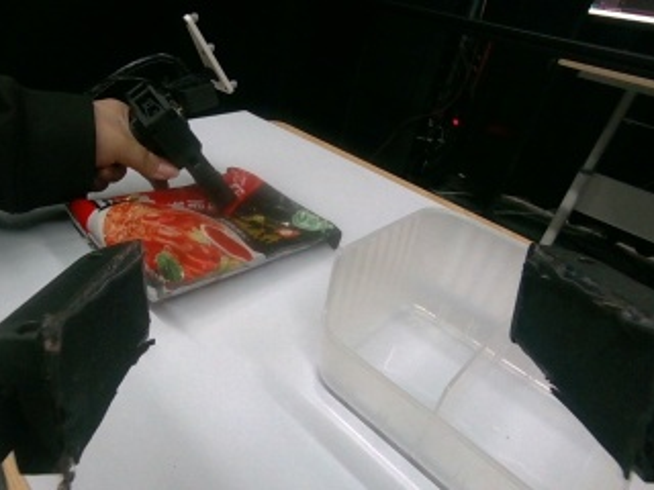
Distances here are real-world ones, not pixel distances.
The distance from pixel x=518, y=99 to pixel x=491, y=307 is 200.5 cm.
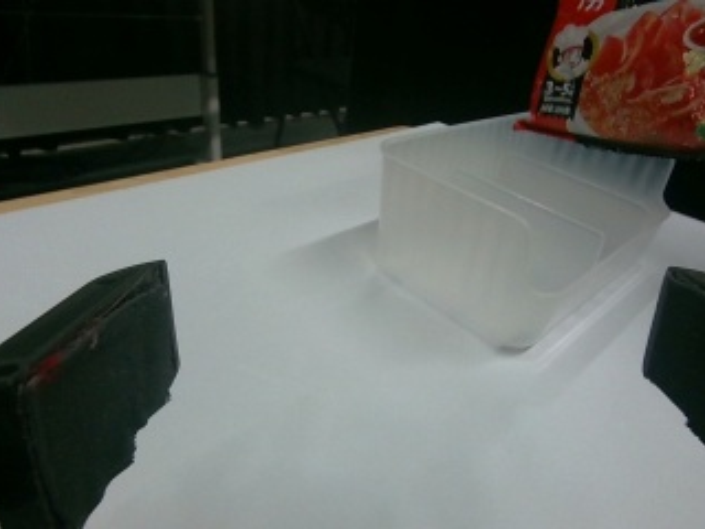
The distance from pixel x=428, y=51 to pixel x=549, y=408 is 139.4 cm.
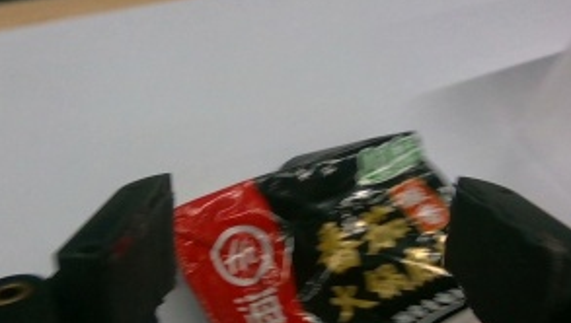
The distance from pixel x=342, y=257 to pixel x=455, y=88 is 18.5 cm.
